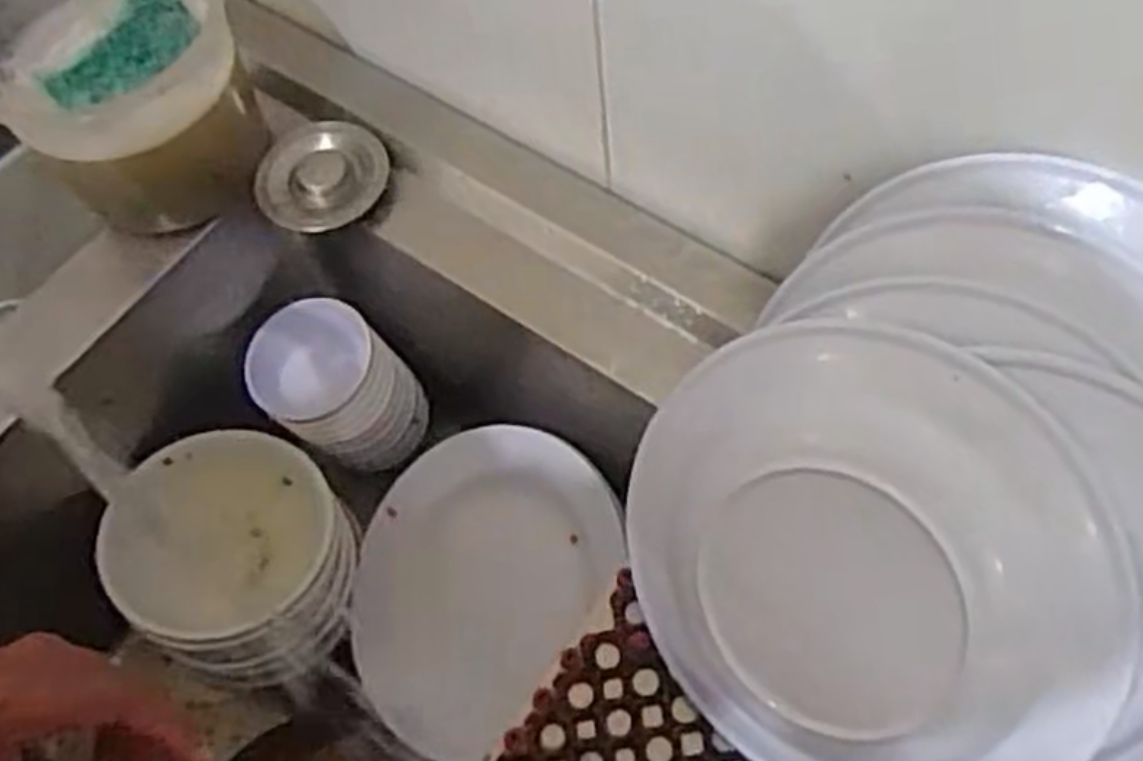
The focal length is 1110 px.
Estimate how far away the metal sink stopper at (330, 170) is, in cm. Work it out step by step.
Endpoints: (254, 177), (390, 177)
Real size ≈ 8.9 cm
Apparent size = 390 − 254 = 136 px
Depth = focal length × real size ÷ apparent size = 1110 × 8.9 ÷ 136 = 72.6 cm
